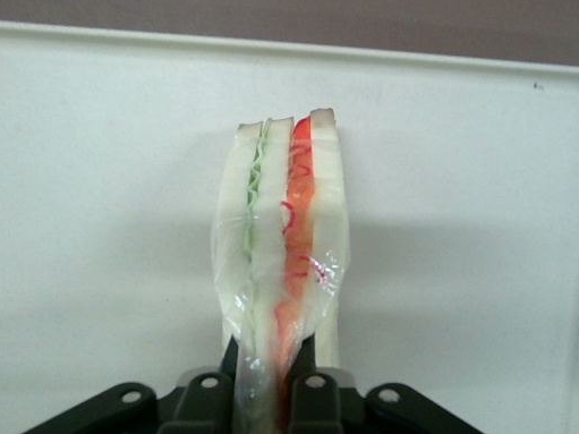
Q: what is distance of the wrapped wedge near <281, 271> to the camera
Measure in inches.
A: 5.4 in
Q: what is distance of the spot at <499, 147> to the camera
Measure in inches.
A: 9.6 in
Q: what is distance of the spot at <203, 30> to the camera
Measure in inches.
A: 8.9 in
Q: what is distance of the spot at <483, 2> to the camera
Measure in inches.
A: 9.1 in
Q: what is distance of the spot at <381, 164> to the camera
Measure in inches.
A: 9.5 in
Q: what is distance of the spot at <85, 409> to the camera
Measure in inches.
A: 4.3 in
